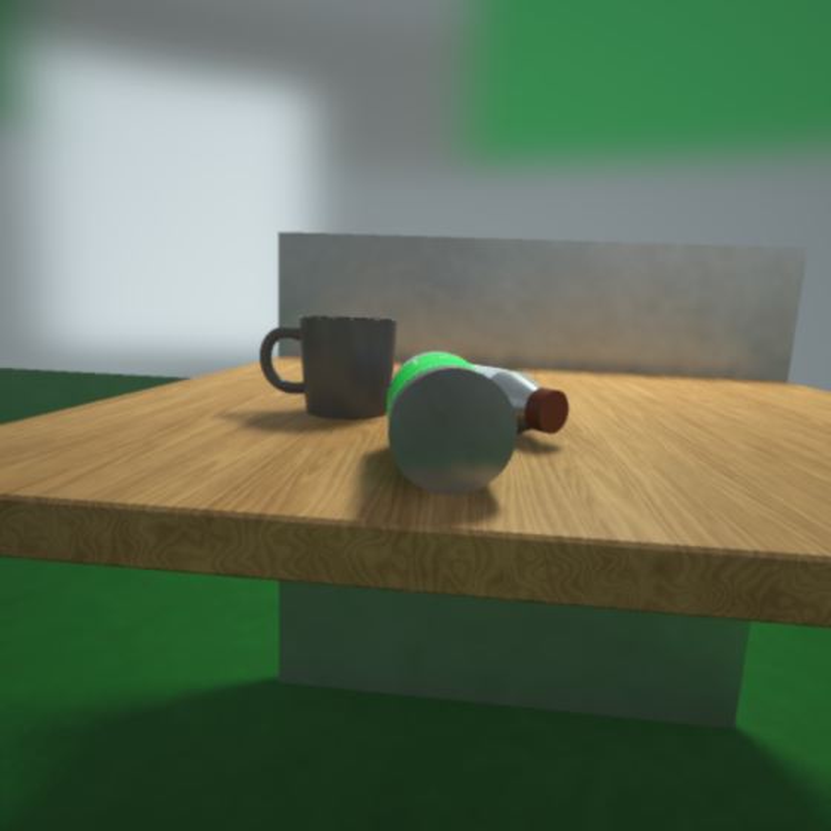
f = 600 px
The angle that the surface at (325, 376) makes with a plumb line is 5 degrees.
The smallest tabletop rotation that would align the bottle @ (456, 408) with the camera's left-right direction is 87 degrees.
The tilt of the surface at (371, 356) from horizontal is 87 degrees.
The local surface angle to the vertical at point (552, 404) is 1 degree.
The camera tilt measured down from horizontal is 10 degrees.
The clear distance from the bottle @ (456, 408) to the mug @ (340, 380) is 5.2 cm.
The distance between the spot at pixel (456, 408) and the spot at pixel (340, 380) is 19.4 cm.
